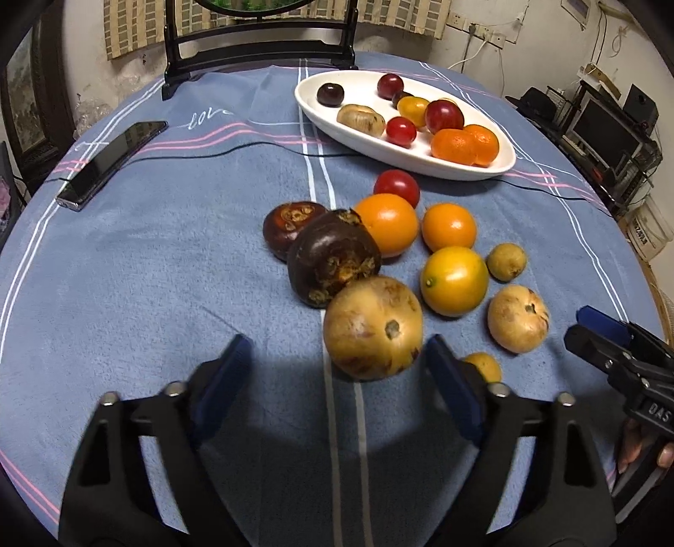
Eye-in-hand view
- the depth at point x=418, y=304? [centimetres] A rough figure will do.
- 11 cm
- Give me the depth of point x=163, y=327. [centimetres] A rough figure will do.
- 11 cm
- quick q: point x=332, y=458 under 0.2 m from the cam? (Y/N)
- Y
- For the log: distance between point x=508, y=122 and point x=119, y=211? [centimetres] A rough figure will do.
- 57 cm
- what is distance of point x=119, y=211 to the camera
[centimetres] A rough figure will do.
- 15 cm
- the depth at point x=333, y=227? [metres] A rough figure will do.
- 0.11 m
